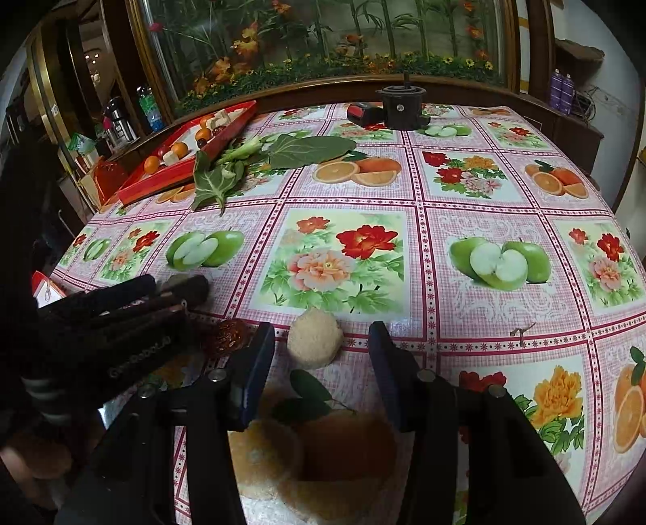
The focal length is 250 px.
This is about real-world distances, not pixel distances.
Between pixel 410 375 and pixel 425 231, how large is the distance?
123 mm

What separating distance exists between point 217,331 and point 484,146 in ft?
1.130

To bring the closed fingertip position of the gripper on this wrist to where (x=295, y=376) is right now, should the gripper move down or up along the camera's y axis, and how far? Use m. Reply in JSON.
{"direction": "down", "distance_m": 0.020}

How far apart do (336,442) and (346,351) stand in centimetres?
4.7

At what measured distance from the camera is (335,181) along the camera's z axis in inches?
8.88

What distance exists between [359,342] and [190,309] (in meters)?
0.116

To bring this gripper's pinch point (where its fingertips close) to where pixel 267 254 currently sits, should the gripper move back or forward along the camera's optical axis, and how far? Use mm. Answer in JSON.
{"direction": "forward", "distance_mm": 48}

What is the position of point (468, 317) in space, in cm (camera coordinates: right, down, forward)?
(8.3, 2.9, 12.0)

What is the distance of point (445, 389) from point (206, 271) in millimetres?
173

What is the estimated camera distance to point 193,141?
42.5 centimetres

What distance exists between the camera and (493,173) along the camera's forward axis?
200mm

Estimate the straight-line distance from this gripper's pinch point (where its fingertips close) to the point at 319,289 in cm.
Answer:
3.1

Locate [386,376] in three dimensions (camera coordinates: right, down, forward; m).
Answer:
(0.023, 0.037, 0.076)

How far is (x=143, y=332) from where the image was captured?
7.8cm

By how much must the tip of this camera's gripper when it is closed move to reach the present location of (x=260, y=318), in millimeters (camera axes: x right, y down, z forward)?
(-37, -6, 14)

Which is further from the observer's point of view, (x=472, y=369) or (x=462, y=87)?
(x=462, y=87)

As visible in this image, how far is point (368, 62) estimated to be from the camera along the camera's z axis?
793 millimetres

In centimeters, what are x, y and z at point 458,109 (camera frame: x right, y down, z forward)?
(25.1, -28.4, 33.3)

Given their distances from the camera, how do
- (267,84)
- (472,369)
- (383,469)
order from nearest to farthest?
(383,469) < (472,369) < (267,84)

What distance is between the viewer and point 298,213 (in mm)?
201

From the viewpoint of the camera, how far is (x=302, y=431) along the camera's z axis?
0.324 ft

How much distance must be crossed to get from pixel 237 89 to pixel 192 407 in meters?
1.299

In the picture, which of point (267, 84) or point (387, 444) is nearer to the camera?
point (387, 444)

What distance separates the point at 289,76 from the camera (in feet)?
2.927

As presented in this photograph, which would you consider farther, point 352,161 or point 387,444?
point 352,161

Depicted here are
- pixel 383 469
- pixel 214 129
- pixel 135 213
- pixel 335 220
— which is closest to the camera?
pixel 383 469

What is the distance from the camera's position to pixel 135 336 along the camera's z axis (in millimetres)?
73
